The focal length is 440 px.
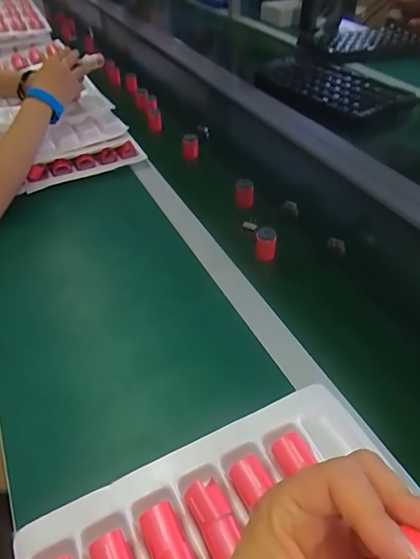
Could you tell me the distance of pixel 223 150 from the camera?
0.95 metres

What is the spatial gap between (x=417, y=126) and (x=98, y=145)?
131.7 cm

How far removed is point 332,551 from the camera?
8.46 inches

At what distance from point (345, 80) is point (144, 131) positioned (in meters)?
0.53

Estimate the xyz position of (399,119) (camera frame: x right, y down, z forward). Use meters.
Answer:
(0.440, -0.373, 1.006)

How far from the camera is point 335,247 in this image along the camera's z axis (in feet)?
2.12

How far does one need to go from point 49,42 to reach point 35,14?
0.25 metres

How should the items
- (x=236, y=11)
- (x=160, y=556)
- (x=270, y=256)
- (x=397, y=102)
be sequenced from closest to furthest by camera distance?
(x=160, y=556) → (x=270, y=256) → (x=397, y=102) → (x=236, y=11)

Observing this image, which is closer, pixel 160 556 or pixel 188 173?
pixel 160 556

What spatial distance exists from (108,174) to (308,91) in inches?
22.60

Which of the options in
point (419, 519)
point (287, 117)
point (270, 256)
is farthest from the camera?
point (287, 117)

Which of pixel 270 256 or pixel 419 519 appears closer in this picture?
pixel 419 519

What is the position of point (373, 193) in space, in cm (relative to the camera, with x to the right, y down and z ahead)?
(30.0, -15.8, 79.7)

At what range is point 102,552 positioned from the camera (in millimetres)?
345

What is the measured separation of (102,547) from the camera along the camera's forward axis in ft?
1.14

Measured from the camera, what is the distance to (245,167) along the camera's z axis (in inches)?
37.90

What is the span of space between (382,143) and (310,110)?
0.83 meters

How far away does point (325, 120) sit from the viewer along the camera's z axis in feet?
3.33

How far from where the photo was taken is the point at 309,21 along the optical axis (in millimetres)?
1459

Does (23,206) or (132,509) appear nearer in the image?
(132,509)

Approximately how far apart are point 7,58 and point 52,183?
0.52 m

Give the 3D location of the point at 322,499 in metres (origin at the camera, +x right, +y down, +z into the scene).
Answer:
(0.050, 0.099, 0.198)

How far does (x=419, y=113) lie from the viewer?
5.105ft
